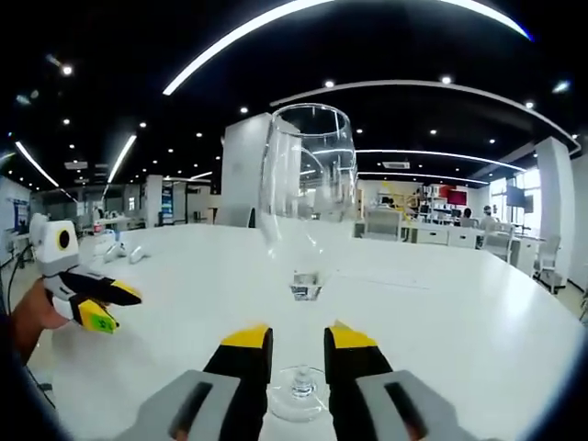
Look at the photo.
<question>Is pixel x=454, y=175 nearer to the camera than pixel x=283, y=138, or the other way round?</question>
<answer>Pixel x=283, y=138</answer>
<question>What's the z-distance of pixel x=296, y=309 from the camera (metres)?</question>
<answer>About 0.30 metres</answer>
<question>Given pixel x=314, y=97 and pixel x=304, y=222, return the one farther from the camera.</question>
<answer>Pixel x=314, y=97</answer>
